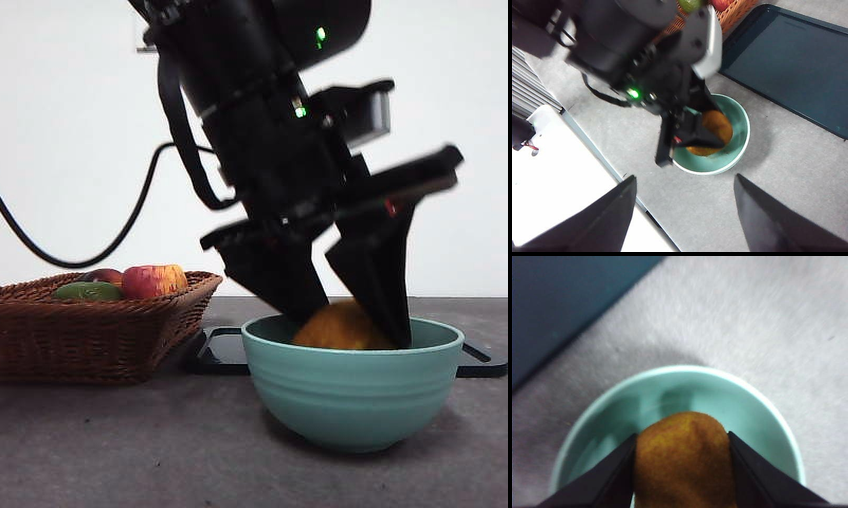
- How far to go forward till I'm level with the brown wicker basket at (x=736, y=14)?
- The brown wicker basket at (x=736, y=14): 36.0 centimeters.
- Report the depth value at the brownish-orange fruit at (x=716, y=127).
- Its depth is about 29.7 centimeters.
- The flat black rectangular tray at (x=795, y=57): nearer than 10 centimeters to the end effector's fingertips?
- nope
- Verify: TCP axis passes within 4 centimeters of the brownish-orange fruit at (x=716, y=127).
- nope
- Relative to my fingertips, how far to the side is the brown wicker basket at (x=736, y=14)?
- 9.1 centimeters right, roughly.
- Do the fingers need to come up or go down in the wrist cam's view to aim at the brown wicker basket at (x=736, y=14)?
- Should be up.
